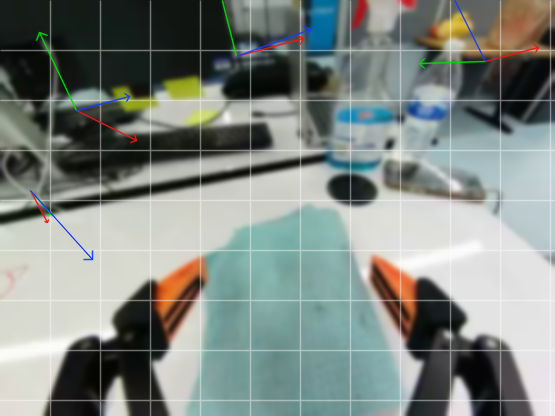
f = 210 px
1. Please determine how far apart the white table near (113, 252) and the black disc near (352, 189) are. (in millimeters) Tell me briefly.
Best guess: 400 mm.
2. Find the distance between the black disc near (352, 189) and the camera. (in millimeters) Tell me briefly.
Looks like 379 mm.
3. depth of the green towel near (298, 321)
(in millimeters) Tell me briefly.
Its depth is about 208 mm.
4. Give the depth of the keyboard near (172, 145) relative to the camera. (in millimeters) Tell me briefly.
The depth is 451 mm.
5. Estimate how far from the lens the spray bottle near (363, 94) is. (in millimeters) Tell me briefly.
I'd say 324 mm.
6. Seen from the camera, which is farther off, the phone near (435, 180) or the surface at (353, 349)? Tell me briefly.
That's the phone near (435, 180).
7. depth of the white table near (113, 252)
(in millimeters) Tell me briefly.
Approximately 306 mm.
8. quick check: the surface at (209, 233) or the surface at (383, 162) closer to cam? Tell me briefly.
The closer one is the surface at (209, 233).
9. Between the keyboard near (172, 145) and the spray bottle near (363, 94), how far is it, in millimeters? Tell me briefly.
Best guess: 392 mm.
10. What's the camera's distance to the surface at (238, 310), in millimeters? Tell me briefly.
227 mm.
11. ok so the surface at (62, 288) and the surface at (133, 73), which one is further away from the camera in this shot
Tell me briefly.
The surface at (133, 73) is further away.
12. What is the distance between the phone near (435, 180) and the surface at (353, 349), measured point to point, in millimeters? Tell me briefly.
The distance is about 332 mm.
